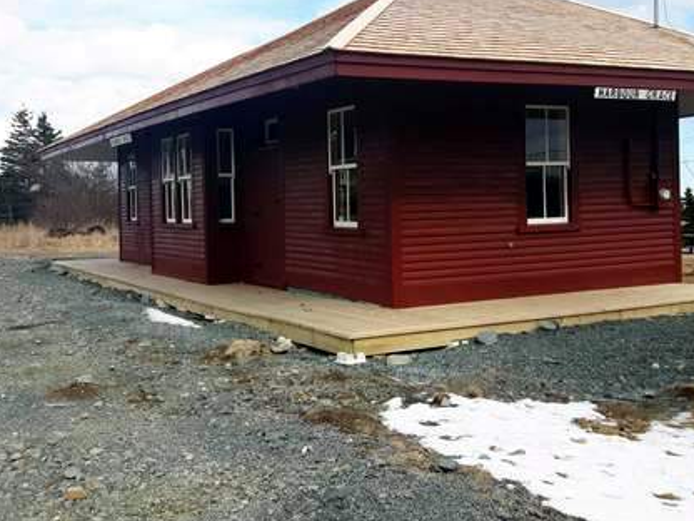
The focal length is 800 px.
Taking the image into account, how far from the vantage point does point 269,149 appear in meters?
11.1

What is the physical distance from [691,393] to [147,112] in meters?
8.91

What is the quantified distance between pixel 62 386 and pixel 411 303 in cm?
362

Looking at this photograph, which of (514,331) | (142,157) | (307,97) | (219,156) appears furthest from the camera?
(142,157)

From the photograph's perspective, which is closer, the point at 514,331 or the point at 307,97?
the point at 514,331

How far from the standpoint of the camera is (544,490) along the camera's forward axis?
3.86 metres

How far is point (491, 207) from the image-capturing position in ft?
29.3

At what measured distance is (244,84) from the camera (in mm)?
8918

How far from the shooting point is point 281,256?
10854mm

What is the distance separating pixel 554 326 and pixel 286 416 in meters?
3.53

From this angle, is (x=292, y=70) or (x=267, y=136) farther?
(x=267, y=136)

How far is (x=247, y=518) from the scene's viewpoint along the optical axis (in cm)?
363

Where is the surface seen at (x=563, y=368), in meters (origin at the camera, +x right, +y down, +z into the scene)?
(1.71, 0.85, 6.37)

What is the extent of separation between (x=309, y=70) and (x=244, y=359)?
2795 millimetres

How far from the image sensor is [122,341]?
26.6ft

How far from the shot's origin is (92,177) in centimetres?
4799

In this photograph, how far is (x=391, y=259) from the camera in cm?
833

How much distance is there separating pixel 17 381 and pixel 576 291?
6.20m

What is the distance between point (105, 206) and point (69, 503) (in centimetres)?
3906

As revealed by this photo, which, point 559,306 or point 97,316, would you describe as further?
point 97,316

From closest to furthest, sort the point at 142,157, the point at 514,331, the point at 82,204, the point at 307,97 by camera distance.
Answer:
the point at 514,331, the point at 307,97, the point at 142,157, the point at 82,204

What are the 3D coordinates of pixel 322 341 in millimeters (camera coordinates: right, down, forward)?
(-217, 726, 7251)

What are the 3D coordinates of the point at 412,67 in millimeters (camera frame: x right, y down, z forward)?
(623, -1821, 7513)
